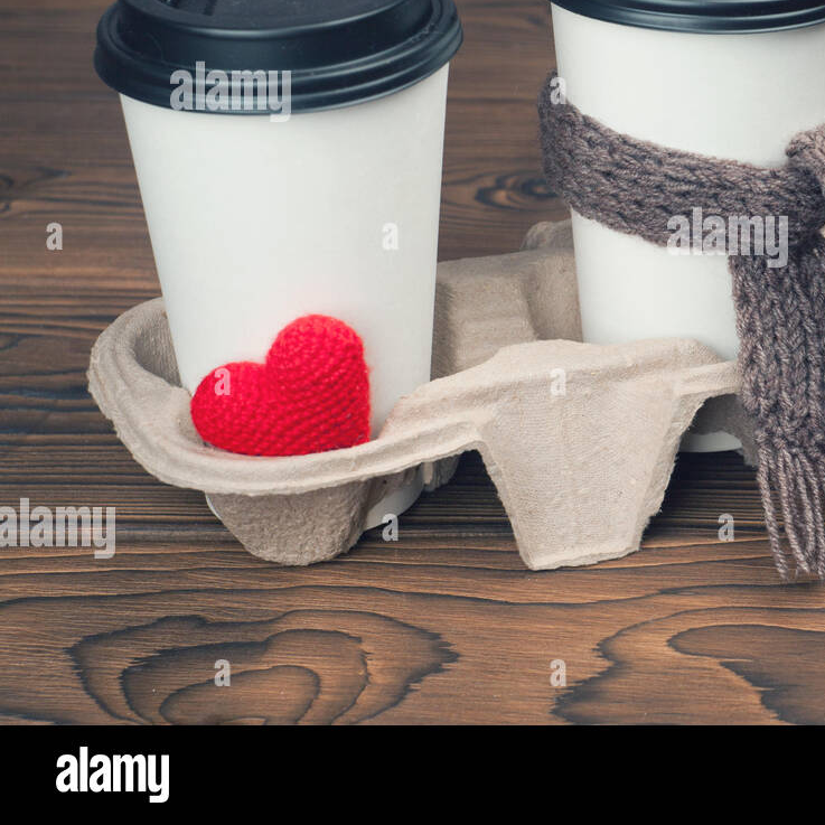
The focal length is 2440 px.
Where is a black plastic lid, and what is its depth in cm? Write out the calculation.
Pixel: (278, 15)
Edge pixels: (101, 20), (459, 17)
Apparent size = sqrt((459 - 101)^2 + (20 - 17)^2) = 358 px
Real size ≈ 8.8 cm
Distance from the camera = focal length * real size / apparent size = 2440 * 8.8 / 358 = 60.0 cm
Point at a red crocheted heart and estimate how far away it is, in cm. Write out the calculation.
Pixel: (290, 394)
Edge pixels: (197, 429), (365, 366)
Apparent size = sqrt((365 - 197)^2 + (429 - 366)^2) = 179 px
Real size ≈ 4.5 cm
Distance from the camera = focal length * real size / apparent size = 2440 * 4.5 / 179 = 61.3 cm
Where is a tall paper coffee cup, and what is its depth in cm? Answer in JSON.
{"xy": [694, 54], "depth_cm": 61.4}
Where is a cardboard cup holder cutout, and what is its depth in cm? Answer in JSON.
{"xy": [449, 414], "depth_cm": 62.5}
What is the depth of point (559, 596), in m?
0.64
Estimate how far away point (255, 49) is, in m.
0.58
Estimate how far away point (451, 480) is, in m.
0.68
